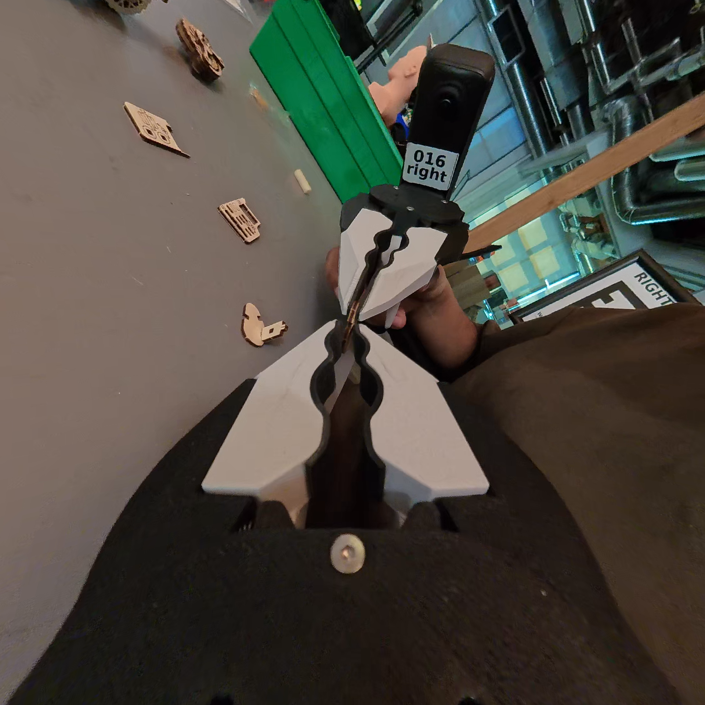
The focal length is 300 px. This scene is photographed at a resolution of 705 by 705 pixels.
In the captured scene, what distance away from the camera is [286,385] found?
0.093 metres

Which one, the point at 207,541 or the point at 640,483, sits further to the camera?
the point at 640,483

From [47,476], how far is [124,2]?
0.292m

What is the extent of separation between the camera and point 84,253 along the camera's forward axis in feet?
0.385

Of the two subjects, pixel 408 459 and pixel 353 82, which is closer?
pixel 408 459

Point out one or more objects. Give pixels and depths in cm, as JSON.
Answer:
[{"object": "gear assembly", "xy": [200, 49], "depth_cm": 24.3}, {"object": "green bin", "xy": [324, 99], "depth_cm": 40.3}, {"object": "grey table", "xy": [95, 305], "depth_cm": 11.3}]

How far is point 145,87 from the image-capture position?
19.0 centimetres

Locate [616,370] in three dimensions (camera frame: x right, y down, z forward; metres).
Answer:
(0.207, 0.014, 0.231)

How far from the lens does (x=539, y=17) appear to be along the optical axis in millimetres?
3534

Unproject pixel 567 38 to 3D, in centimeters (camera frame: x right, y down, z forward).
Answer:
(256.1, -374.4, 352.9)

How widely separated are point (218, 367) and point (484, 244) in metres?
2.847

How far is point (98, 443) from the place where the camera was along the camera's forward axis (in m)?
0.096

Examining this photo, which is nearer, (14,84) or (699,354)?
(14,84)

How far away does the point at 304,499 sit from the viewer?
0.073 m

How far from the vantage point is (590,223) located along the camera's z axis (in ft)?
14.511

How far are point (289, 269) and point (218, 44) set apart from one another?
29.0cm

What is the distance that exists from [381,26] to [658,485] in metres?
1.407

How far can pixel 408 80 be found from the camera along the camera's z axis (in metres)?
1.385
